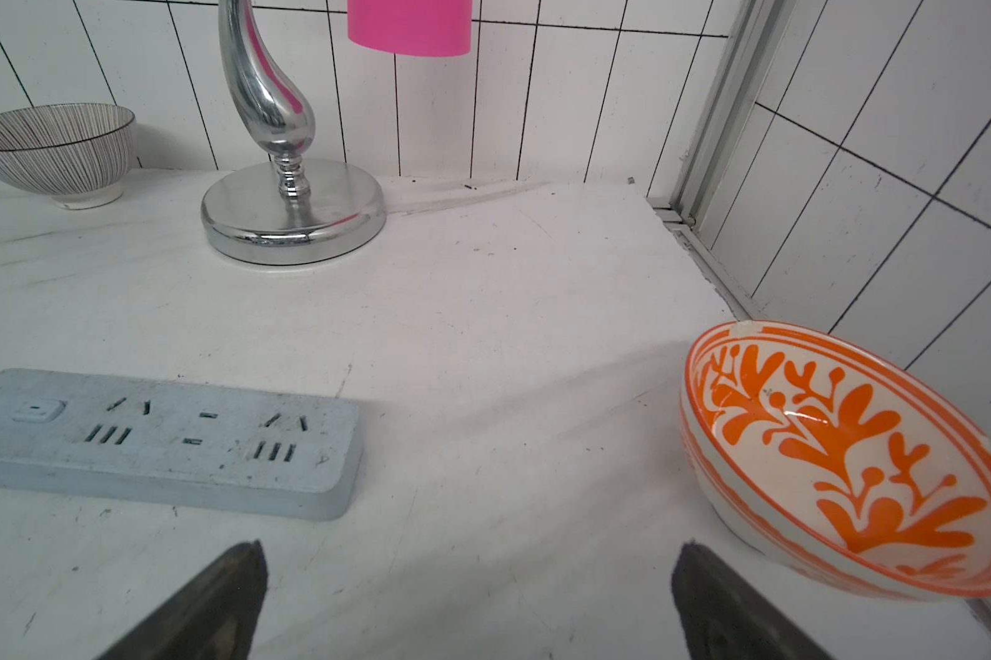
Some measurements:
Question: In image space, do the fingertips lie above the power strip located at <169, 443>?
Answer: No.

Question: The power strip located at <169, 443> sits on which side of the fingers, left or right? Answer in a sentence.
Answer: Relative to the end effector, the power strip located at <169, 443> falls on the left.

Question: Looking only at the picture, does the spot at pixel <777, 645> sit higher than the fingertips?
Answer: No.

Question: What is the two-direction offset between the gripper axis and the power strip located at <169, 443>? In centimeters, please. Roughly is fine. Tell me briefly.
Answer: Go 13 cm to the left and 4 cm down.

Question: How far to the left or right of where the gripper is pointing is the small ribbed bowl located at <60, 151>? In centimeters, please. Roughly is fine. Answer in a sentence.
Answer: Lining my fingers up with the small ribbed bowl located at <60, 151> takes a sideways move of 31 cm to the left.

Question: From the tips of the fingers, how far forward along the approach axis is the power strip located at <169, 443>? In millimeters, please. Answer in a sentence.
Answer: The forward offset of the power strip located at <169, 443> from the gripper's fingertips along the gripper's pointing direction is 78 mm.

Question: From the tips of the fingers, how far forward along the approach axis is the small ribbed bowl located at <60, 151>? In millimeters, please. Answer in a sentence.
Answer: Moving straight along its axis, the tool tip reaches the level of the small ribbed bowl located at <60, 151> after 273 mm.

